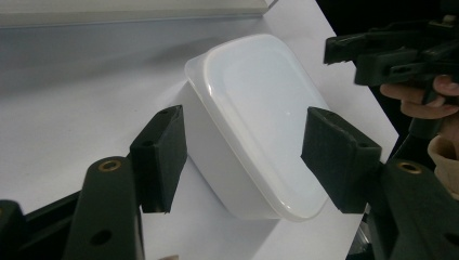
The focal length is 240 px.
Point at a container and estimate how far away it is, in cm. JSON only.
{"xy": [250, 90], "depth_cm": 15.4}
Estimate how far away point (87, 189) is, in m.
0.062
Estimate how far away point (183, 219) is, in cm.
16.1
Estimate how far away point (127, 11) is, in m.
0.178
